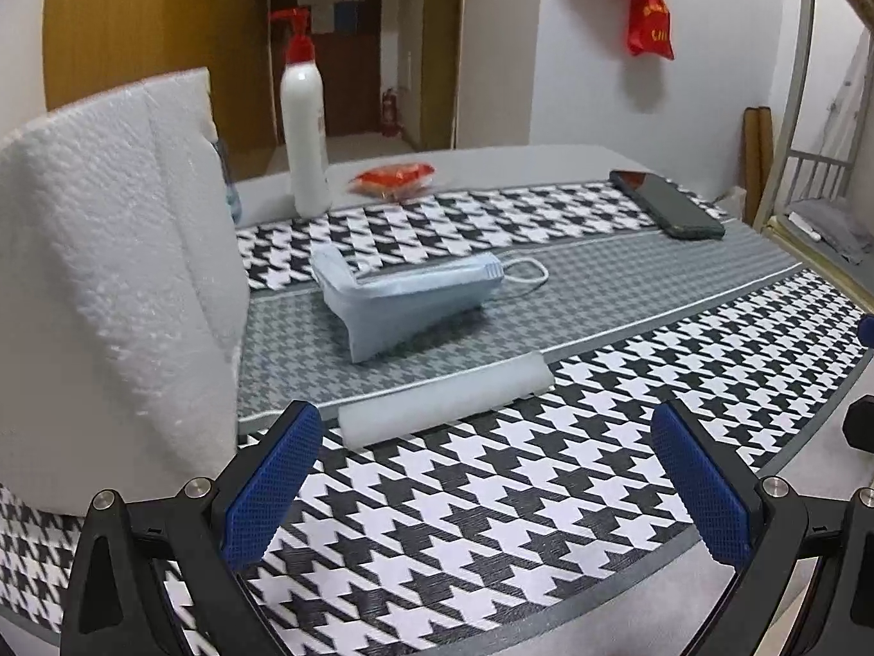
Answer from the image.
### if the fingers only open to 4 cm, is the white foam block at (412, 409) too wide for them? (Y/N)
N

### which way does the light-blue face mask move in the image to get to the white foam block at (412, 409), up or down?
down

